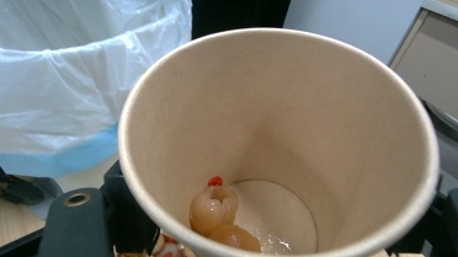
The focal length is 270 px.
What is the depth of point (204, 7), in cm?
159.8
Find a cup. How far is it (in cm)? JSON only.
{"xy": [267, 108], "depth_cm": 13.5}
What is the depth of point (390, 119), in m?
0.08
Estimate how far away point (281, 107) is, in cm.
13.2
